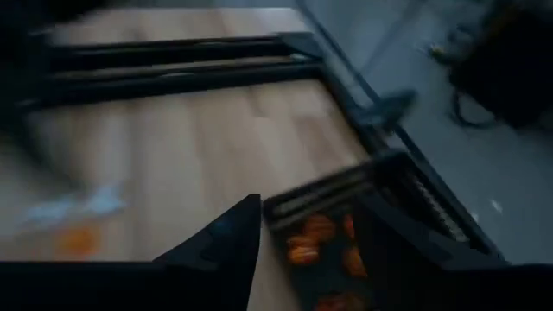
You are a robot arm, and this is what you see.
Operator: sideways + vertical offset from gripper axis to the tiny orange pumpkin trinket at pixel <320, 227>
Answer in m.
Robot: In the tool frame, pointing the fingers straight at the tiny orange pumpkin trinket at pixel <320, 227> calls for a shift of 0.024 m to the right and 0.086 m down.
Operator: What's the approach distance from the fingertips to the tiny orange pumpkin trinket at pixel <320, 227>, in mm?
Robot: The tiny orange pumpkin trinket at pixel <320, 227>: 108 mm.
